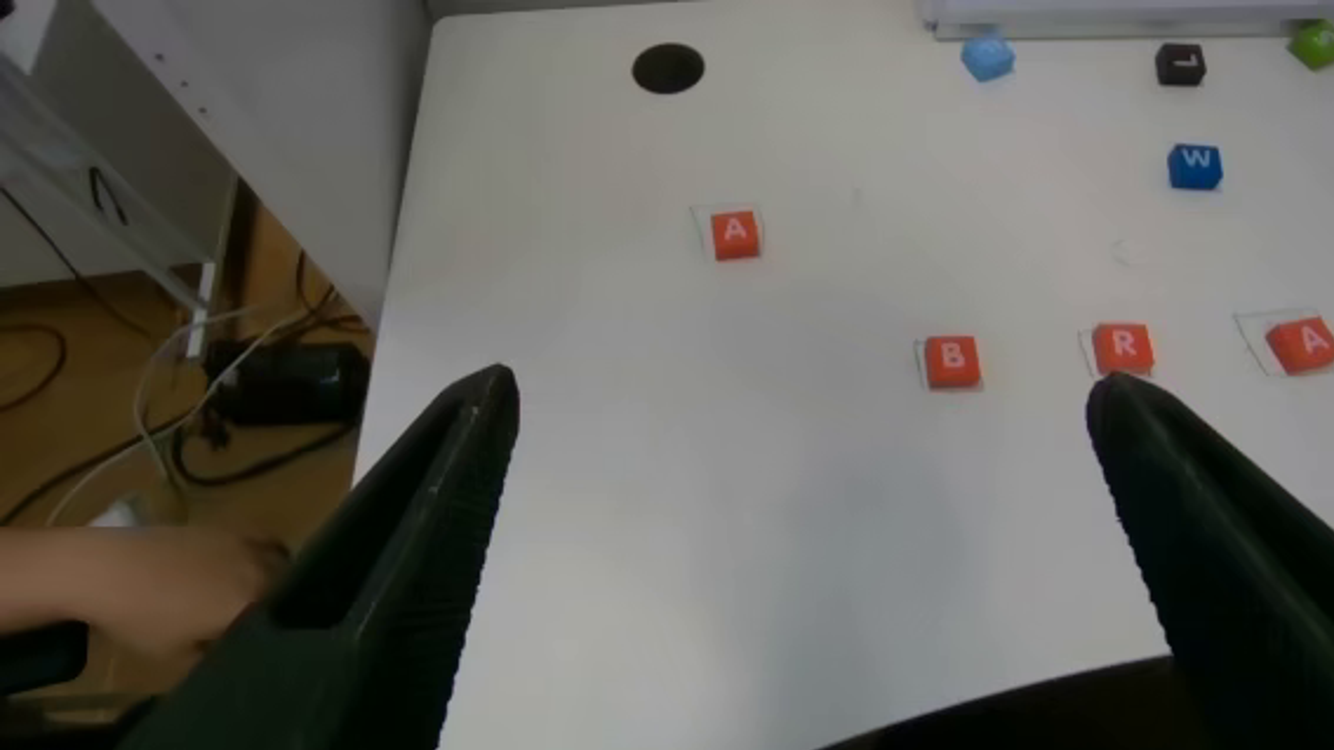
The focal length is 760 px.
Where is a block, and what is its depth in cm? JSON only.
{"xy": [1304, 344], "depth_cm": 47.5}
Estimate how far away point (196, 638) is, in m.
0.497
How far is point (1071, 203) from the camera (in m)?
0.544
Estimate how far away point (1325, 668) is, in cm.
7.3
